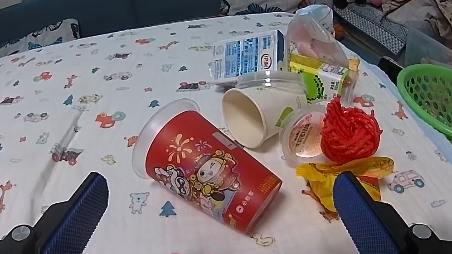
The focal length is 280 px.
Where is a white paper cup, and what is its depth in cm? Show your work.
Position in the image: (253, 126)
Edges: (262, 86), (267, 138)
Size in pixels = sqrt((267 - 262)^2 + (138 - 86)^2) = 52 px
True size: about 5.8 cm
Depth = focal length * true size / size in pixels = 280 * 5.8 / 52 = 31.2 cm
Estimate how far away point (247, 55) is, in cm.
37.3
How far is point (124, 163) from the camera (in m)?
0.304
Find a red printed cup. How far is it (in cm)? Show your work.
Position in the image: (179, 150)
Edges: (183, 197), (227, 136)
Size in pixels = sqrt((227 - 183)^2 + (197 - 136)^2) = 75 px
True size: about 6.4 cm
Depth = focal length * true size / size in pixels = 280 * 6.4 / 75 = 23.9 cm
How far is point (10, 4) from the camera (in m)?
1.307
